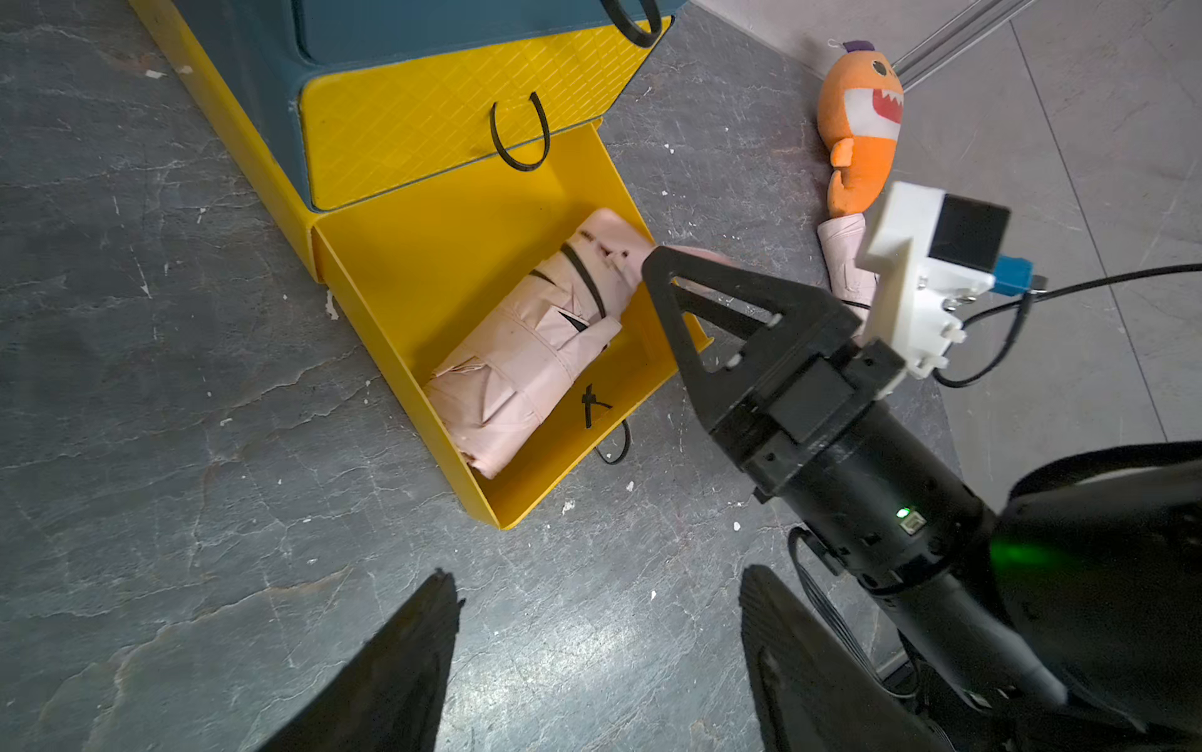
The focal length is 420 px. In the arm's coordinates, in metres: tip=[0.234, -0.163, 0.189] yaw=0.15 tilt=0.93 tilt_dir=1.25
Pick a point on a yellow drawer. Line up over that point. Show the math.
Yellow drawer: pixel (394, 123)
Where the gripper would land: (440, 547)
Error right in the image ≈ -0.057 m
Error up in the image ≈ 0.143 m
Image right, in the arm's axes = (cos(yaw), sin(yaw)) = (cos(0.15), sin(0.15)) = (0.989, 0.149)
Image up, in the arm's axes = (-sin(yaw), cos(yaw)) = (-0.149, 0.989)
Move = error right × image right + error up × image up = -0.057 × (0.989, 0.149) + 0.143 × (-0.149, 0.989) = (-0.078, 0.133) m
New position = tip + move = (0.234, -0.163) + (-0.078, 0.133) = (0.156, -0.030) m
Length of the move = √((-0.078)² + 0.133²) = 0.154 m
Already lined up (within 0.02 m)? 0.154 ≥ 0.02, so no
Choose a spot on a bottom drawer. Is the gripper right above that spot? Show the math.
Bottom drawer: pixel (423, 254)
Where the gripper would land: (440, 547)
Error right in the image ≈ -0.031 m
Error up in the image ≈ 0.162 m
Image right, in the arm's axes = (cos(yaw), sin(yaw)) = (cos(0.15), sin(0.15)) = (0.989, 0.149)
Image up, in the arm's axes = (-sin(yaw), cos(yaw)) = (-0.149, 0.989)
Move = error right × image right + error up × image up = -0.031 × (0.989, 0.149) + 0.162 × (-0.149, 0.989) = (-0.055, 0.156) m
New position = tip + move = (0.234, -0.163) + (-0.055, 0.156) = (0.179, -0.007) m
Length of the move = √((-0.055)² + 0.156²) = 0.165 m
Lined up (within 0.02 m)? 0.165 ≥ 0.02, so no
